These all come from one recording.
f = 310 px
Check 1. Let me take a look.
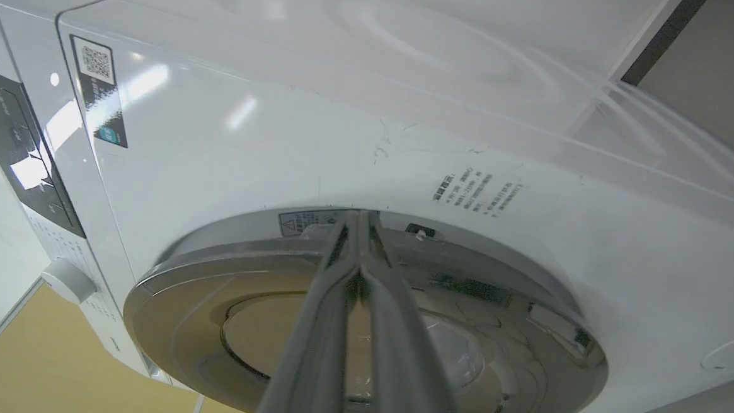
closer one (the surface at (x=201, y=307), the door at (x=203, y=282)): the door at (x=203, y=282)
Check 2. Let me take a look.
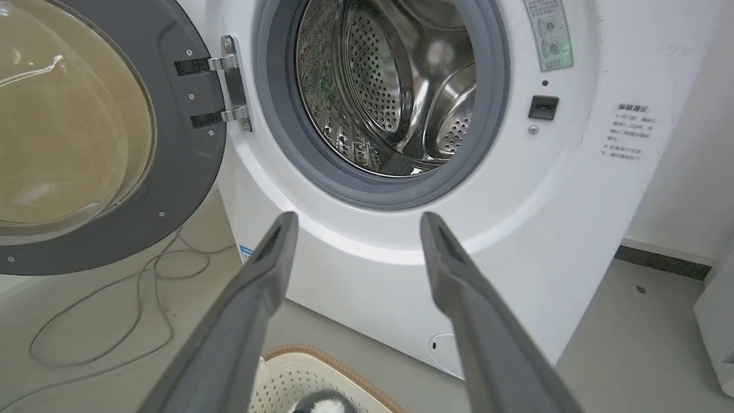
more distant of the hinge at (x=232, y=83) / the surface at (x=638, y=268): the surface at (x=638, y=268)
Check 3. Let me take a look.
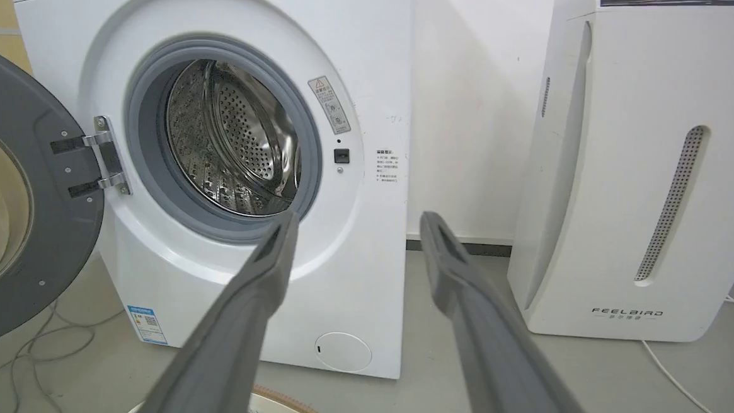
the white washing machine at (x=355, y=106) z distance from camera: 15.8 in
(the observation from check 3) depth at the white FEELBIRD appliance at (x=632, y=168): 20.8 in
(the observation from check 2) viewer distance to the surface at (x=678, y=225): 27.5 in
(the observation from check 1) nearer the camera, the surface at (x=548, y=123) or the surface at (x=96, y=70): the surface at (x=96, y=70)
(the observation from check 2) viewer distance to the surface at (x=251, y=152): 20.3 in
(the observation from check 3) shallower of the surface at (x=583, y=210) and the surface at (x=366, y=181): the surface at (x=366, y=181)
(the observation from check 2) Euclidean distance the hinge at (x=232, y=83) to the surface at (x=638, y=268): 39.0 in
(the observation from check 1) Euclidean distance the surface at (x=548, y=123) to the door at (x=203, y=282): 10.9 in
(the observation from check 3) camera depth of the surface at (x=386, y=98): 15.4 in
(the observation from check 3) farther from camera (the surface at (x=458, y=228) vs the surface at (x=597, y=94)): the surface at (x=458, y=228)
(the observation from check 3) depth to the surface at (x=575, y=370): 26.0 in
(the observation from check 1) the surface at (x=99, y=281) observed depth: 12.5 in
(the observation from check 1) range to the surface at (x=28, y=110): 7.3 in
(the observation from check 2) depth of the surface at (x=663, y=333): 24.5 in
